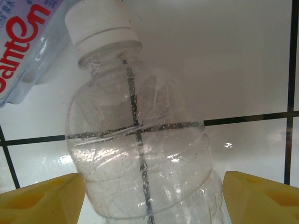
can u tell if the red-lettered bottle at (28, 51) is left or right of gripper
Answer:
left
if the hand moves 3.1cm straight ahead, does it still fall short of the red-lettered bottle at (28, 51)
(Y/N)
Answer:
N
